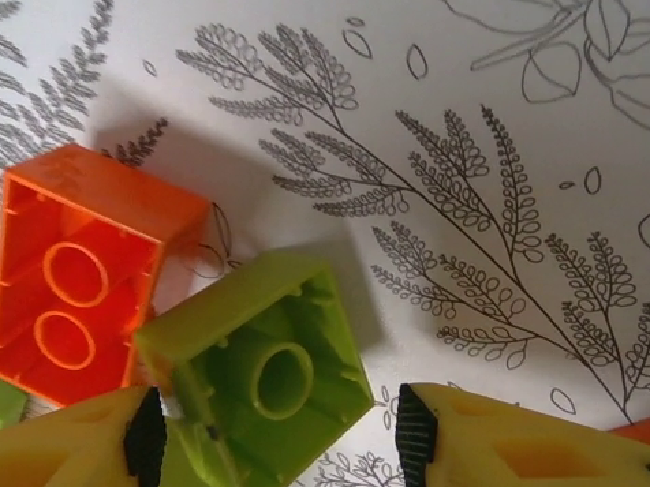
Q: If motion from the lime green lego located at (257, 378)'s position to the orange lego located at (88, 274)'s position continued one more equal step, would it end up to the left or right of the orange lego located at (88, 274)?
A: left
Q: Would taping a card over the left half of the image leave the orange lego located at (88, 274) mostly uncovered?
A: no
